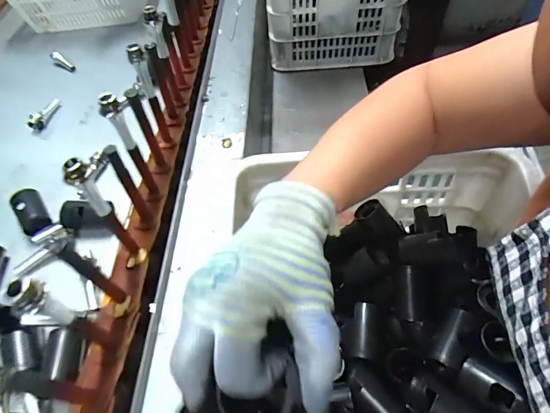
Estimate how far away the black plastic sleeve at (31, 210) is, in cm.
54.5
